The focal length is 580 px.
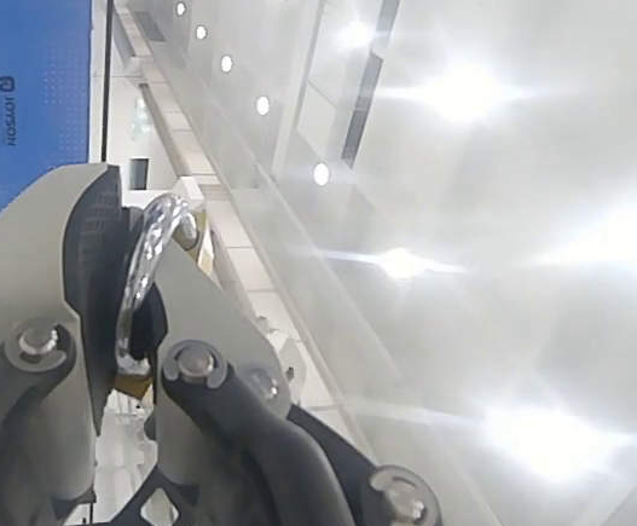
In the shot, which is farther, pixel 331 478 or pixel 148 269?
pixel 148 269

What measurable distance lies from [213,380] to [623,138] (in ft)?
15.316

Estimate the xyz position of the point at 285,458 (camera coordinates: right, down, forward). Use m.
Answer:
(-0.004, 0.026, 0.080)

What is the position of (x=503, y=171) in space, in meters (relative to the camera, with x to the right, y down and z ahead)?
(1.378, -0.713, 4.950)

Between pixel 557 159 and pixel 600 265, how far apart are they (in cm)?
77.7

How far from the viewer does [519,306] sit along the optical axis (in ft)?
16.535

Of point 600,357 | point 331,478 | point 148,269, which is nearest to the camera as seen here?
point 331,478

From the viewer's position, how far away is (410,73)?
5.479 m

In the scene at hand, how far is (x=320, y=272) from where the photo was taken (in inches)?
268.86

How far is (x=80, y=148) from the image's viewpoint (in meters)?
3.061

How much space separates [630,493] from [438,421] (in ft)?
5.158

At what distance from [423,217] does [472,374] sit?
54.85 inches

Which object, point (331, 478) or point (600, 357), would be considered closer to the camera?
point (331, 478)

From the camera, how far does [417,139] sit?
553.0cm

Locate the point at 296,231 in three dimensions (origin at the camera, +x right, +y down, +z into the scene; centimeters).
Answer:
(-25.3, -37.3, 710.4)

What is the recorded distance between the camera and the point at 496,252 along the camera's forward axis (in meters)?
5.111

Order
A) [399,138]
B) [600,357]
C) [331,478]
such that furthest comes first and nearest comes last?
[399,138]
[600,357]
[331,478]

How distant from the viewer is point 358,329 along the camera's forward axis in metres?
6.492

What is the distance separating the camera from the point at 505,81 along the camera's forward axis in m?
4.822

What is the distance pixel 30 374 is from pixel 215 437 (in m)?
0.029

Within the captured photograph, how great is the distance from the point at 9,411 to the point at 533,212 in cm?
501.7

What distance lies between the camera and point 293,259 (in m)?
7.057

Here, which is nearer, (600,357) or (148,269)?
(148,269)
